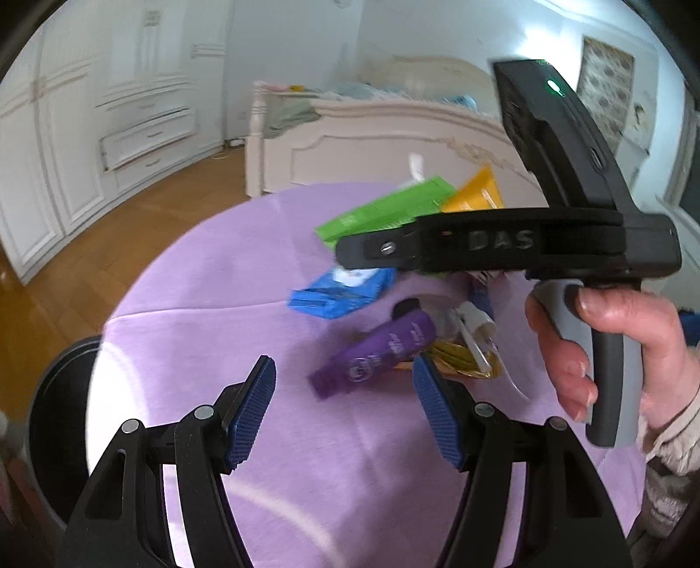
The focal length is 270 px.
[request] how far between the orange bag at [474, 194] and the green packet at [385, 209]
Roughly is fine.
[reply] 90 mm
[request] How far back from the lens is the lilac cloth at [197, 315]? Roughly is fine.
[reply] Estimated at 169 mm.
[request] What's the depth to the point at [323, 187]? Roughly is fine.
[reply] That's 340 mm.
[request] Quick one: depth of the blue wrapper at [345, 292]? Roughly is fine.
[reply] Somewhere near 191 mm.
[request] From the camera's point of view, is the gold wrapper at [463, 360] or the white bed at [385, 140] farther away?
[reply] I'd go with the white bed.
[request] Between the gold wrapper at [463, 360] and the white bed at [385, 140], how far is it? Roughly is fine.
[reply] 1006 mm or so.
